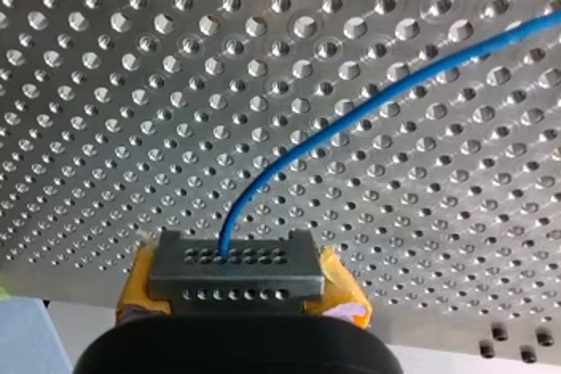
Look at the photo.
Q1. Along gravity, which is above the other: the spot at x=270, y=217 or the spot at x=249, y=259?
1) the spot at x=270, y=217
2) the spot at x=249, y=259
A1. 2) the spot at x=249, y=259

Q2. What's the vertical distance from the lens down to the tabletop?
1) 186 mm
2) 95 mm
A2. 1) 186 mm

